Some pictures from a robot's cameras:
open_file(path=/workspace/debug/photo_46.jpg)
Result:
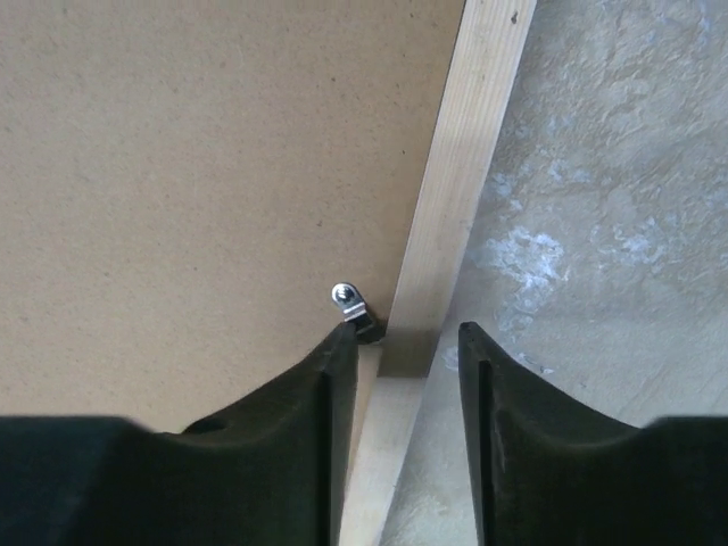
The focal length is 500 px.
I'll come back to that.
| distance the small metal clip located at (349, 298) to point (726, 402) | 13.6 cm |
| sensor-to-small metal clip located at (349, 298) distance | 15.6 cm |
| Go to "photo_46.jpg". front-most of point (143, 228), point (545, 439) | Point (545, 439) |
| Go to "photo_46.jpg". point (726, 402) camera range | 15.9 cm |
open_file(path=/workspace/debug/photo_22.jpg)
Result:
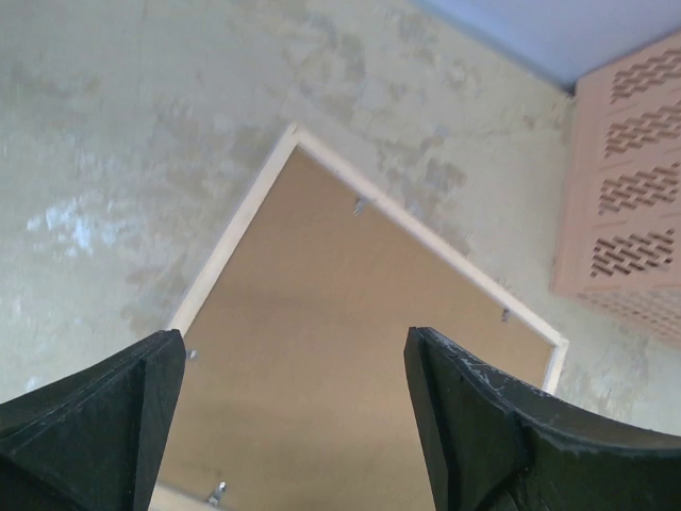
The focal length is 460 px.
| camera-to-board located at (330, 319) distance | 44.1 cm |
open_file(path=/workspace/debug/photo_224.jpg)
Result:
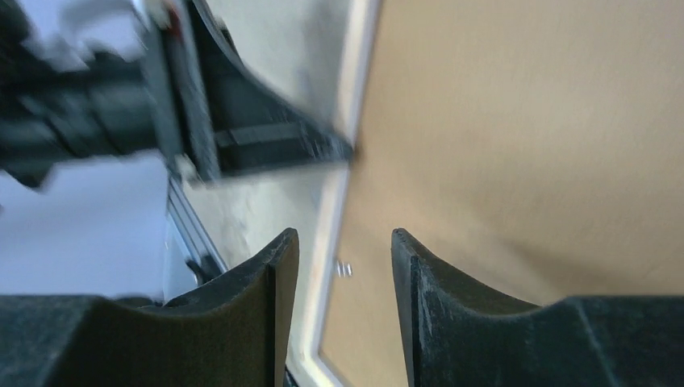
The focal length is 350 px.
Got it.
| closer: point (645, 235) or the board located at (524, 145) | Point (645, 235) |
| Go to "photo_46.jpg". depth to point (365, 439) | 16.8 cm |
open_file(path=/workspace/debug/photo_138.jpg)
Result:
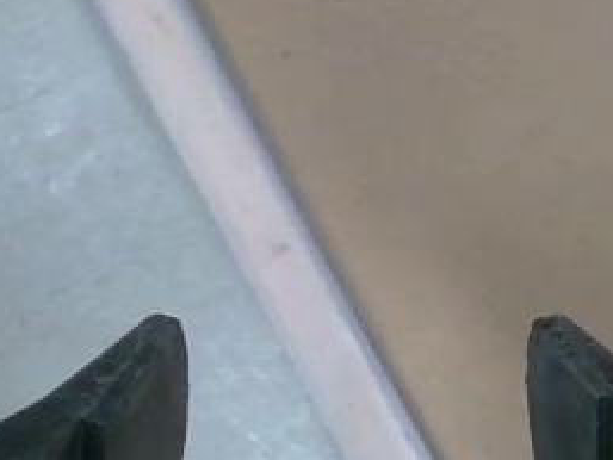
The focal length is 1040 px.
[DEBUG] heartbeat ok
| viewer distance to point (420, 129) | 23.2 cm |
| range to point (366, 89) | 23.3 cm |
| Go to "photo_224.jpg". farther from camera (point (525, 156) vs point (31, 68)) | Point (31, 68) |
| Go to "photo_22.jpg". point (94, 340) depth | 34.0 cm |
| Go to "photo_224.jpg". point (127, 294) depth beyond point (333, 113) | 41.9 cm |
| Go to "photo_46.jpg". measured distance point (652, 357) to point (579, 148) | 7.7 cm |
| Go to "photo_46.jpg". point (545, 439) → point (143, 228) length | 13.5 cm |
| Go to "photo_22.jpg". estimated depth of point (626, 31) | 57.5 cm |
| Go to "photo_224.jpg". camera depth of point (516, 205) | 15.9 cm |
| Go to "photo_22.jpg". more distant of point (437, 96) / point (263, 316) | Point (437, 96) |
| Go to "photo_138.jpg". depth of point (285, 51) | 23.4 cm |
